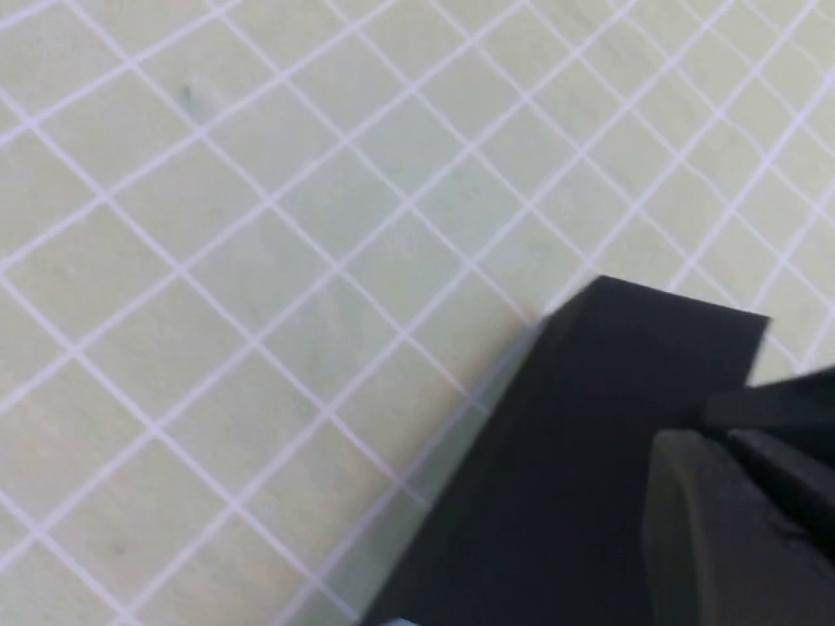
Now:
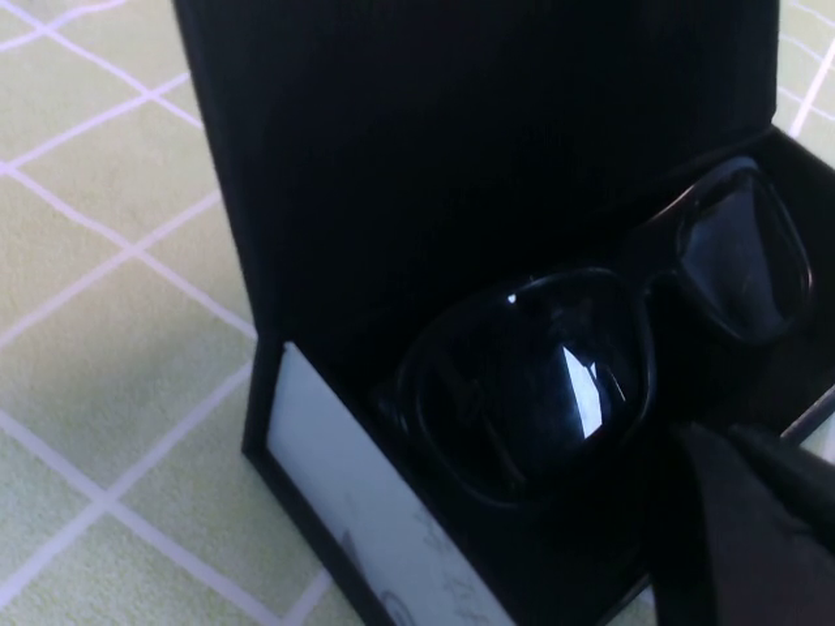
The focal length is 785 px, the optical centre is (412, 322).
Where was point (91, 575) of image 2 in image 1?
[234, 547]
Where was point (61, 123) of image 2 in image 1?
[207, 223]
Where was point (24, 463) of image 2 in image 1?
[199, 481]
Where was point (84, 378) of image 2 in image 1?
[227, 429]
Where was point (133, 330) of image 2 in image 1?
[253, 396]
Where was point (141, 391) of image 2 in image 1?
[257, 439]
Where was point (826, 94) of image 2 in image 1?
[752, 191]
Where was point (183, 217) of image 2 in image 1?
[282, 309]
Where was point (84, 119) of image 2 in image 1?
[221, 220]
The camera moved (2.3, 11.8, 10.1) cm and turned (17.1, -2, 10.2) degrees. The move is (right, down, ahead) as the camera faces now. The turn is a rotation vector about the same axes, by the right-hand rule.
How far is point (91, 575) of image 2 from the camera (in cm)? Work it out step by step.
In image 1: (234, 547)
Lens distortion: small
With the camera's turn undone = (234, 547) rotated by (-17.1, 2, -10.2) degrees = (309, 861)
Parallax in y = 861 - 575 = 286 px
Pixels from centre = 861 - 322 = 539 px
Depth = (focal length * move down - pixels from centre * move ahead) / parallax = (785 * 11.8 - 539 * 10.1) / 286 = (9263 - 5443.9) / 286 = 3819.1 / 286 = 13.4 cm
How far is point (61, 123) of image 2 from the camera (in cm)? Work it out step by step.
In image 1: (207, 223)
Lens distortion: small
With the camera's turn undone = (207, 223) rotated by (-17.1, 2, -10.2) degrees = (240, 494)
Parallax in y = 494 - 123 = 371 px
Pixels from centre = 494 - 322 = 172 px
Depth = (focal length * move down - pixels from centre * move ahead) / parallax = (785 * 11.8 - 172 * 10.1) / 371 = (9263 - 1737.2) / 371 = 7525.8 / 371 = 20.3 cm
